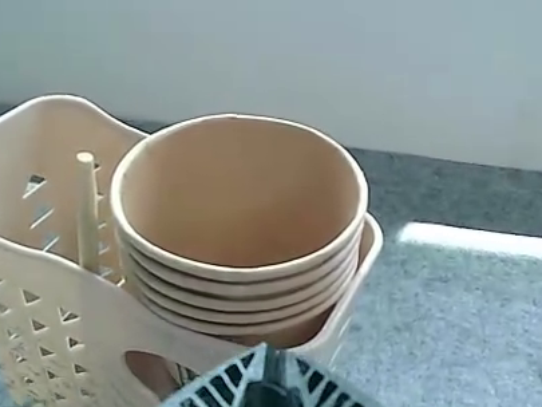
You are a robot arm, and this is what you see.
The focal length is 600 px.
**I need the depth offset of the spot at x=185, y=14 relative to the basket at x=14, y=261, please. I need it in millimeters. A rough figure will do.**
284

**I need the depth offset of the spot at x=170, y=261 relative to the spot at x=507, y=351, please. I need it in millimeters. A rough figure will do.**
-216

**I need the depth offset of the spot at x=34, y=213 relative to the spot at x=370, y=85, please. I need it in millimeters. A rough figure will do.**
-242

